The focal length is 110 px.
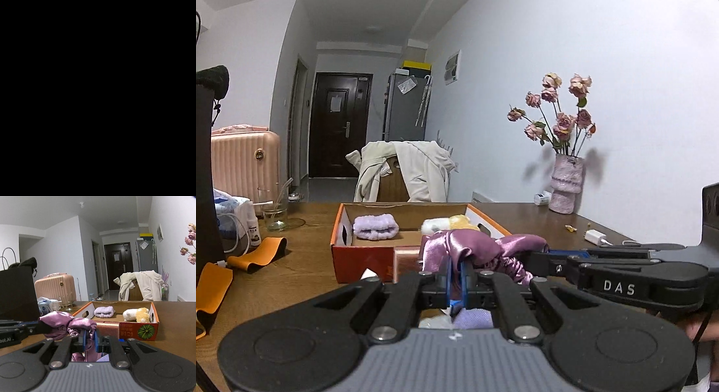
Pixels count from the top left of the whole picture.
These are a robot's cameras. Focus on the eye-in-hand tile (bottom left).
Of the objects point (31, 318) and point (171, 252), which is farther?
point (171, 252)

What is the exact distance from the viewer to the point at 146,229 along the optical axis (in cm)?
310.8

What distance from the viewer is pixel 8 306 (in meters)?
0.402

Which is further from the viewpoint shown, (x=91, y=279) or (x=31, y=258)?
(x=91, y=279)

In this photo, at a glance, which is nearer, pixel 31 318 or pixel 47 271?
pixel 31 318

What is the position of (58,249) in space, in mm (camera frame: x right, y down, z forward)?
(-1179, -1369, 3082)

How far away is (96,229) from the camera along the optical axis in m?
4.127

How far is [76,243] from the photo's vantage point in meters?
2.891

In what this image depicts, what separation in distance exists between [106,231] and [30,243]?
310.7 cm

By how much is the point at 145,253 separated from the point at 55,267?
2.707 metres

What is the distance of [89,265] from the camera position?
11.047 feet

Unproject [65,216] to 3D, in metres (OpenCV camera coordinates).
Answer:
(-0.876, -2.274, 2.554)

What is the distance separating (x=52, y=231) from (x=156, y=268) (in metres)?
3.346

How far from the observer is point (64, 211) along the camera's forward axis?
7.513 feet

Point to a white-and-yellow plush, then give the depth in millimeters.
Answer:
(136, 315), 458 millimeters

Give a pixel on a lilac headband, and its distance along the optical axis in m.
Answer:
[104, 311], 0.557 m

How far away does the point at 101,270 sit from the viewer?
4.481 metres

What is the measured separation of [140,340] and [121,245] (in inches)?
193.27

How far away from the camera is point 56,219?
8.663 feet
